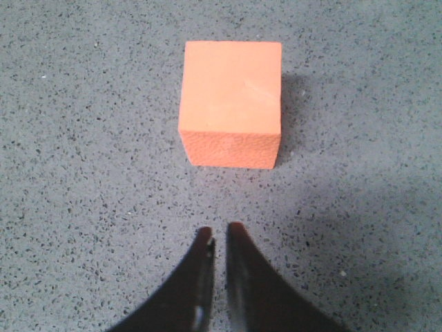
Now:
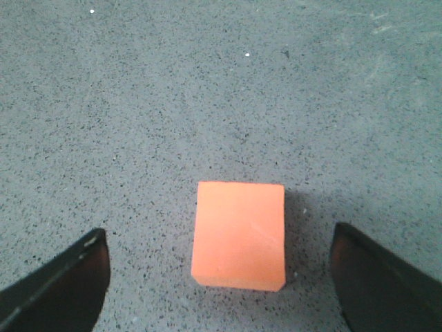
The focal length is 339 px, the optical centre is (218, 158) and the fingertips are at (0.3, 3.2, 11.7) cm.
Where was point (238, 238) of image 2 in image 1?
[230, 94]
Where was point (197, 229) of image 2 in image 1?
[184, 88]
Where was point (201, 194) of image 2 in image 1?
[188, 54]
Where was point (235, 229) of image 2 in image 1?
[227, 86]
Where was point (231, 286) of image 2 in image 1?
[223, 162]
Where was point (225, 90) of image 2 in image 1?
out of view
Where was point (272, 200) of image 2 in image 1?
[268, 57]
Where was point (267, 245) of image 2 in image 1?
[262, 101]
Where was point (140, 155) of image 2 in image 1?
[124, 41]
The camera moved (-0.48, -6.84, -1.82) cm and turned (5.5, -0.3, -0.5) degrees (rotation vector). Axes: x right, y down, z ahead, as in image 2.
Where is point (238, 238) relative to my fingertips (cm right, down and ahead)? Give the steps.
Same point in image 1: (230, 94)
Lens distortion: small
Without the rotation = (230, 94) rotated by (-5.5, 0.3, 0.5) degrees = (232, 127)
Parallax in y = 127 - 238 = -111 px
Pixels from centre = 127 - 158 = -31 px
Depth = (focal length * move down - pixels from centre * move ahead) / parallax = (339 * (-6.84) - (-31) * (-1.82)) / (-111) = (-2318.76 - 56.42) / (-111) = -2375.18 / (-111) = 21.4 cm
Right of the camera = (x - centre x) * depth / focal length = (238 - 218) * 21.4 / 339 = 1.3 cm
Down from the camera = (y - centre y) * depth / focal length = (238 - 158) * 21.4 / 339 = 5.1 cm
From the fingertips = (right, down, depth) - fingertips = (1.3, 5.1, 21.4) - (0.3, 3.2, 11.7) = (1.0, 1.9, 9.7) cm
Between the fingers? no
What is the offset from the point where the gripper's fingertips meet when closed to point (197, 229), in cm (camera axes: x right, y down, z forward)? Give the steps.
Same point in image 1: (184, 88)
Lens distortion: small
Without the rotation = (184, 88) rotated by (-5.5, 0.3, 0.5) degrees = (187, 121)
Parallax in y = 121 - 229 = -108 px
Pixels from centre = 121 - 158 = -37 px
Depth = (focal length * move down - pixels from centre * move ahead) / parallax = (339 * (-6.84) - (-37) * (-1.82)) / (-108) = (-2318.76 - 67.34) / (-108) = -2386.1 / (-108) = 22.1 cm
Right of the camera = (x - centre x) * depth / focal length = (197 - 218) * 22.1 / 339 = -1.4 cm
Down from the camera = (y - centre y) * depth / focal length = (229 - 158) * 22.1 / 339 = 4.6 cm
From the fingertips = (right, down, depth) - fingertips = (-1.4, 4.6, 22.1) - (0.3, 3.2, 11.7) = (-1.7, 1.4, 10.4) cm
Between the fingers? no
